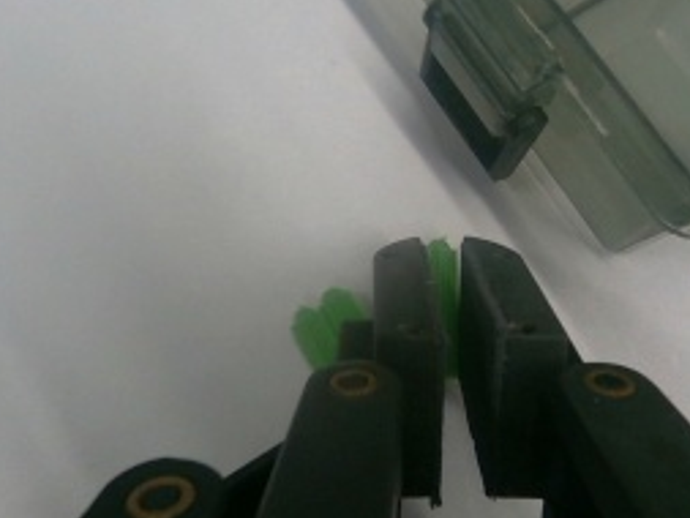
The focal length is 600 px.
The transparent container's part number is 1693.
> From the camera's point of view, which is nearer: point (582, 20) or the box latch at (486, 85)? Answer in a sentence.
The box latch at (486, 85) is closest.
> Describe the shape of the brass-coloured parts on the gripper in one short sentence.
They are round rings.
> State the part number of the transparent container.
1693
> Say how far the box latch at (486, 85) is from point (50, 279). Tell me briefly.
approx 9.4 centimetres
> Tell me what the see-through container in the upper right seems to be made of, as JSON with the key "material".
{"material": "plastic"}
> Are the camera and point (50, 279) separated by more than 8 centimetres? True or false?
true
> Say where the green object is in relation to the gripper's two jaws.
between and behind the jaws
